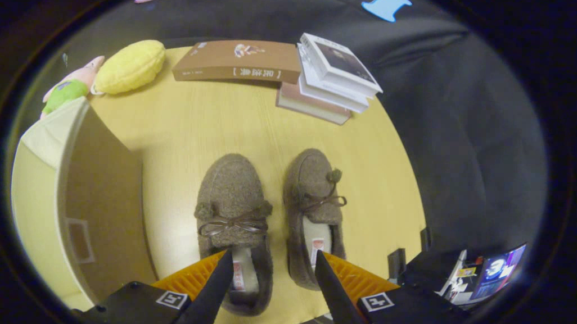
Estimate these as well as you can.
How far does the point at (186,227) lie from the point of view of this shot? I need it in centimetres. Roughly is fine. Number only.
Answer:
21
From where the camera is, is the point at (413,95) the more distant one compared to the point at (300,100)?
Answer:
Yes.
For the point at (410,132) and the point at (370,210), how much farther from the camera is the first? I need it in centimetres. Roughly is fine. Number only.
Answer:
52
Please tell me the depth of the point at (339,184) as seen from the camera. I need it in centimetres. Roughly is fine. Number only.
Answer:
34
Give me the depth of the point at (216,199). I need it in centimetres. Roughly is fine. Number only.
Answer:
19
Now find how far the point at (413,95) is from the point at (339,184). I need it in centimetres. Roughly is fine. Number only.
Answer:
87
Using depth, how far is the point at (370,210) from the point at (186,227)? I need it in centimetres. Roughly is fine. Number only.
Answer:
34
